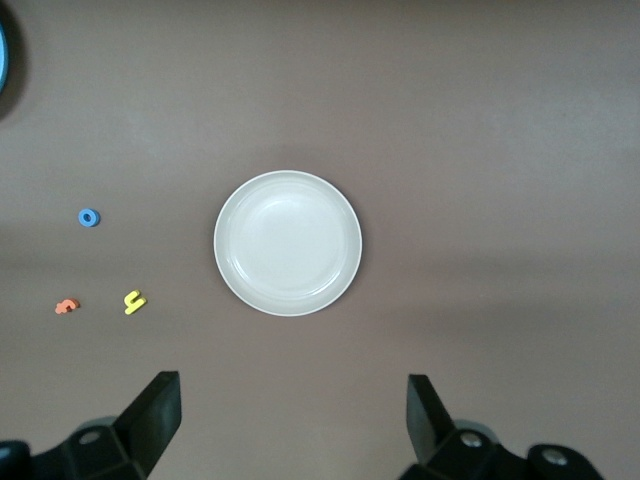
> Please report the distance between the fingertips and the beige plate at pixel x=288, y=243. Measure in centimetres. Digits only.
38.1
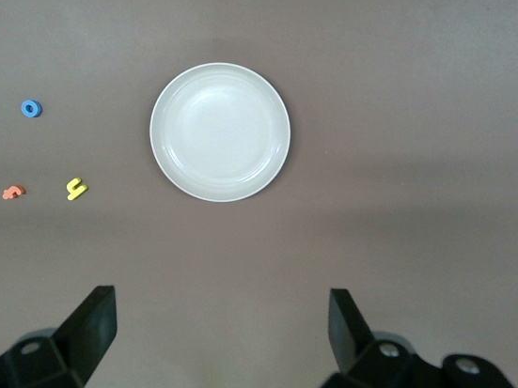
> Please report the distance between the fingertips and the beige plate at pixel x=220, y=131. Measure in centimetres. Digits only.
38.6
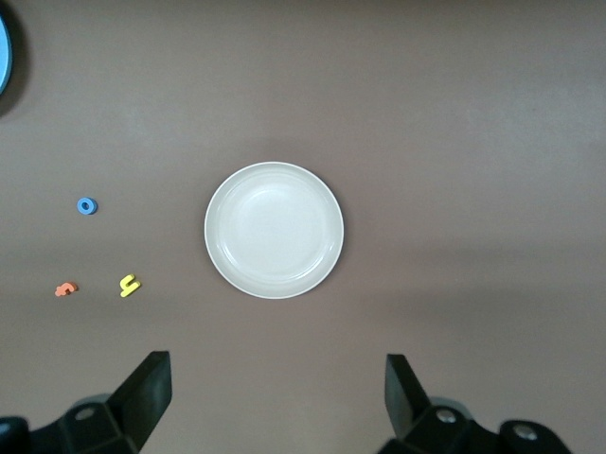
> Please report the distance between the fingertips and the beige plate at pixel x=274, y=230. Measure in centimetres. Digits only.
38.4
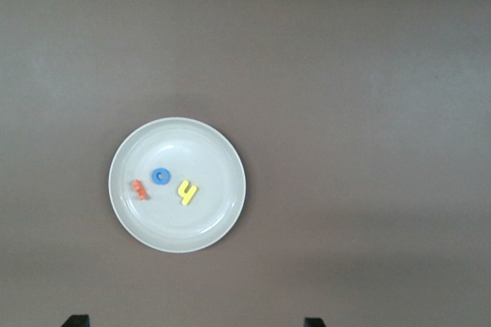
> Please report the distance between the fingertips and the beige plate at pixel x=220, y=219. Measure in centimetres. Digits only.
38.3
